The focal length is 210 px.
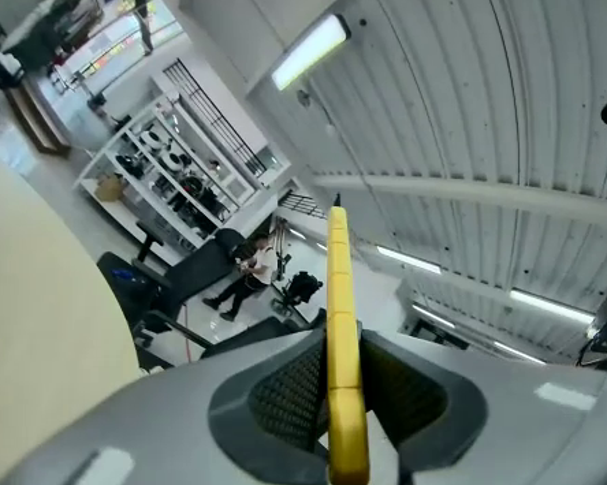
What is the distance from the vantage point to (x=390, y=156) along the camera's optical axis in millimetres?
2125

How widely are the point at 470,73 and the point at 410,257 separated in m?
2.503

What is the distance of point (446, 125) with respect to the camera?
130.9 cm

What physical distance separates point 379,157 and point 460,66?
1432mm

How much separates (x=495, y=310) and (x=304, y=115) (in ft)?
15.564

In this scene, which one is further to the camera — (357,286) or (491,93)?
(357,286)

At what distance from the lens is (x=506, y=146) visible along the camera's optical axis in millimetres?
1016

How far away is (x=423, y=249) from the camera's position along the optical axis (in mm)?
3182

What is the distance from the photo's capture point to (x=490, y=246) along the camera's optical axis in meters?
1.910

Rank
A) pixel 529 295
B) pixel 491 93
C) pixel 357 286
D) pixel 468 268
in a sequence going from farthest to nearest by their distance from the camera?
pixel 357 286
pixel 468 268
pixel 529 295
pixel 491 93

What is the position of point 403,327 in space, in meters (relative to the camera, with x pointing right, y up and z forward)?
(2.772, -2.481, 5.211)

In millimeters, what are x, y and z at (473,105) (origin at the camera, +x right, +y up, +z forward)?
(1220, 1018, 1005)

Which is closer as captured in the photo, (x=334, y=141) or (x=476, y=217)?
(x=476, y=217)

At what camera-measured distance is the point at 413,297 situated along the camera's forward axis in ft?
16.551

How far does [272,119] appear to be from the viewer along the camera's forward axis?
3.241 m

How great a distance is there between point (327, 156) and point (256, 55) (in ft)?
5.924

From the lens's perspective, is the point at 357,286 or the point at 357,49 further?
the point at 357,286

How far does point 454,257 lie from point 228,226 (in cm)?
366.1

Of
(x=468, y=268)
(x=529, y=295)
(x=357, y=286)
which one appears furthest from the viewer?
(x=357, y=286)

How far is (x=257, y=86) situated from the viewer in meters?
2.738

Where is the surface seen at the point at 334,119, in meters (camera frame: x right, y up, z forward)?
(0.342, 1.537, 2.293)

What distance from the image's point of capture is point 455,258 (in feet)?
8.696

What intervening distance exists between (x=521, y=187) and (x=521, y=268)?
1326 mm
